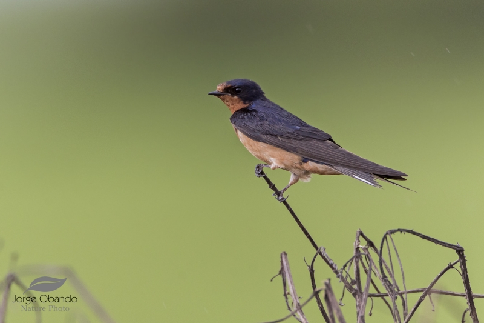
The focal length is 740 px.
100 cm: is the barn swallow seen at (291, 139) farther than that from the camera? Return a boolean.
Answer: False
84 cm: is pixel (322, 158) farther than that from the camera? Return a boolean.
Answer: False
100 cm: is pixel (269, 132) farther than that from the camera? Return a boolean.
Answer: False
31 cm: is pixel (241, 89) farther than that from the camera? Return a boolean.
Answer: True
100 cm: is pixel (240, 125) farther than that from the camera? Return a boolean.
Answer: False
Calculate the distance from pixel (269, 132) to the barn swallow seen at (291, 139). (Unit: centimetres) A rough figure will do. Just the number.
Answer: 2
